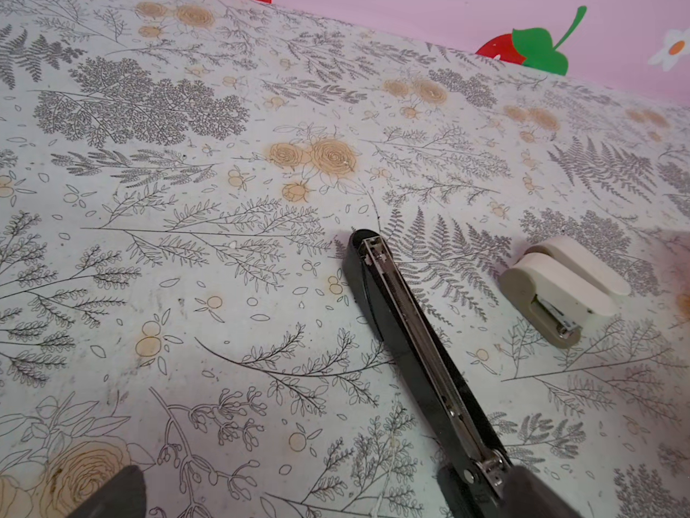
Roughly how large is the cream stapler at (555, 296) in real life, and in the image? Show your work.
Actual span ≈ 6.4 cm
Edge pixels: (530, 321), (597, 257)
Apparent span = √((597 - 530)² + (321 - 257)²) = 93 px
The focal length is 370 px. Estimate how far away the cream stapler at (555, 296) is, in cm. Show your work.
Distance from the camera = focal length · actual span / apparent span = 370 · 6.4 / 93 = 25.5 cm
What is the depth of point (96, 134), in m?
0.27
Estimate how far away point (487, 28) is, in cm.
49.6
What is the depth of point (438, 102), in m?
0.40
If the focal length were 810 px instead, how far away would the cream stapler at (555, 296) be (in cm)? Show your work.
Distance from the camera = focal length · actual span / apparent span = 810 · 6.4 / 93 = 55.7 cm
